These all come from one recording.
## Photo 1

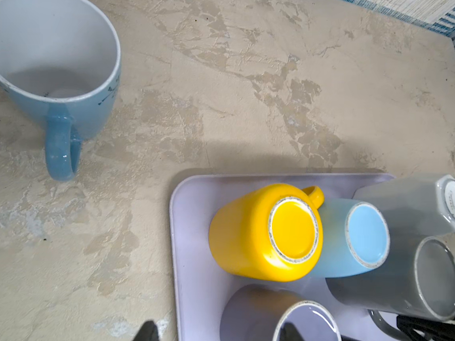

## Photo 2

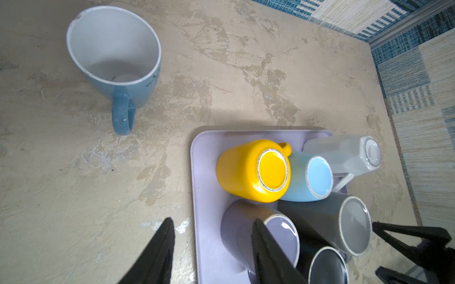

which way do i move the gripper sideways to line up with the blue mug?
Right.

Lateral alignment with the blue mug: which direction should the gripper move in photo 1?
Left.

